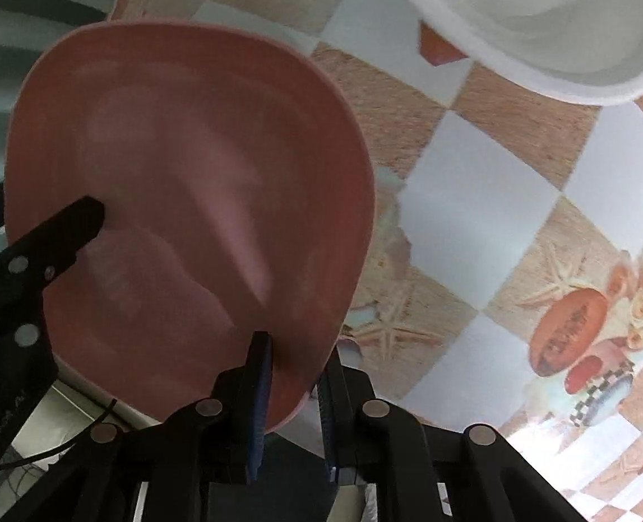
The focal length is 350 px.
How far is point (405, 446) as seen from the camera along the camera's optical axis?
6.5 cm

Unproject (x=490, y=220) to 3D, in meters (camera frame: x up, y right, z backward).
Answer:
(0.020, 0.087, -0.162)

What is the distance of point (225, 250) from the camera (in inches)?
5.37

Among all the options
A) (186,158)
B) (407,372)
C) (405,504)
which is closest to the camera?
(405,504)

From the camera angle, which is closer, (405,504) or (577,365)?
(405,504)

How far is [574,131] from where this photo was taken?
137 mm

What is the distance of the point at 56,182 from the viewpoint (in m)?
0.126

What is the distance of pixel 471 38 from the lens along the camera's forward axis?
13.6 centimetres

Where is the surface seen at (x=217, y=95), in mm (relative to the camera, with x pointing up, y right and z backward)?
(60, -37, -111)

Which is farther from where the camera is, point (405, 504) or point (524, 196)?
point (524, 196)

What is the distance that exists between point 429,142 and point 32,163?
0.629ft

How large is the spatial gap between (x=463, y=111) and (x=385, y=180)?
54 mm

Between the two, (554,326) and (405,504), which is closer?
(405,504)

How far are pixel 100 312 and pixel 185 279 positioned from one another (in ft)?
0.175

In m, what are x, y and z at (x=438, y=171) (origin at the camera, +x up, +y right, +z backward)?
(0.043, 0.058, -0.160)

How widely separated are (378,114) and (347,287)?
9.7 cm

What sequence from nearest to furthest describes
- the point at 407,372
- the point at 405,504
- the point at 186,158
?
the point at 405,504 < the point at 186,158 < the point at 407,372

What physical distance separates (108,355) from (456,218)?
18.8 centimetres

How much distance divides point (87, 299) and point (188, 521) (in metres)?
0.141

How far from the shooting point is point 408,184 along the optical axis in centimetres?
16.5

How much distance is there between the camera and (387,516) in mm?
48

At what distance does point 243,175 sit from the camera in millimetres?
124

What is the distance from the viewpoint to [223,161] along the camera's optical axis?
0.404 feet
